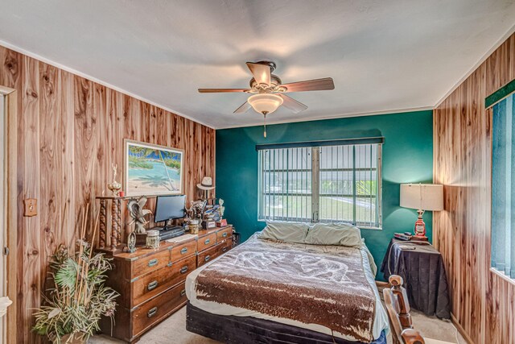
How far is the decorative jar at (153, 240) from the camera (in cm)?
259.6
